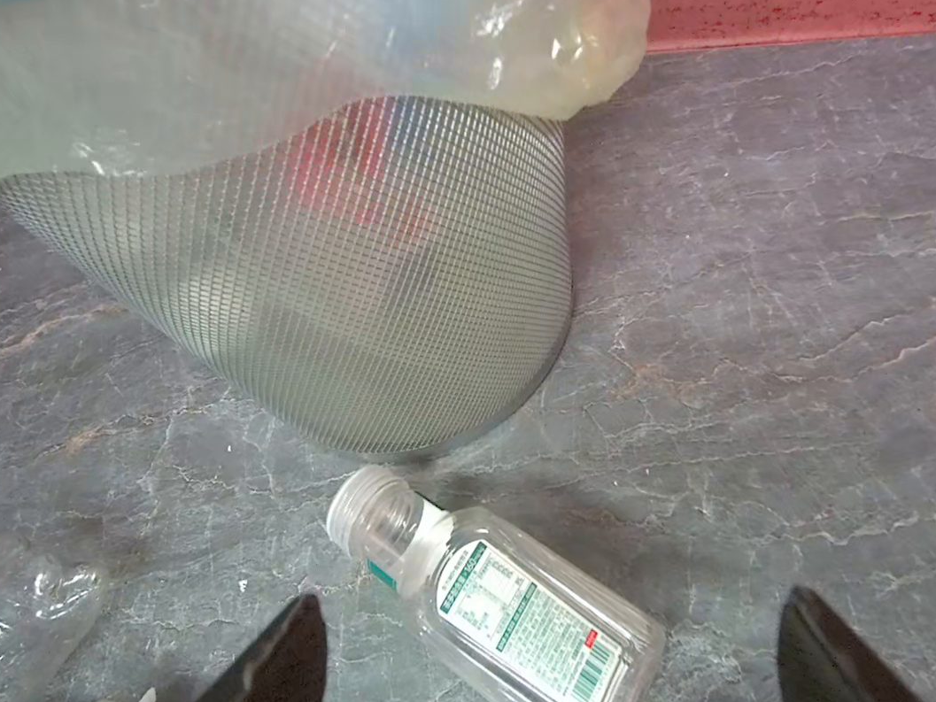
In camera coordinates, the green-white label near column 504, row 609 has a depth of 24.1 centimeters.
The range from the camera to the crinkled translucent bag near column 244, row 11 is 11.9 centimeters.
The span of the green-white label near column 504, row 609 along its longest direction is 8.0 centimeters.
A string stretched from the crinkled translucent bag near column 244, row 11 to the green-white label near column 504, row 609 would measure 21.6 centimeters.
